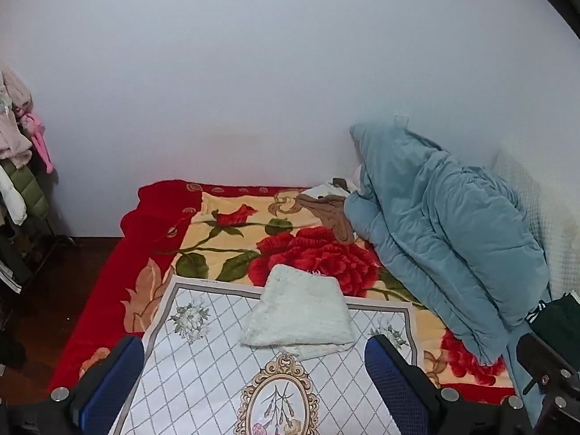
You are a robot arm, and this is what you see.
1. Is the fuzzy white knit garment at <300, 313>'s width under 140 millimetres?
no
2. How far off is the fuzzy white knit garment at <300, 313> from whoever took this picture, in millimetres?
687 millimetres
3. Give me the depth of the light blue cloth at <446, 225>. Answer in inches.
27.5 inches
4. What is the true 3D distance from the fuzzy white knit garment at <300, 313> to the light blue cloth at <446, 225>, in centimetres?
55.1 centimetres
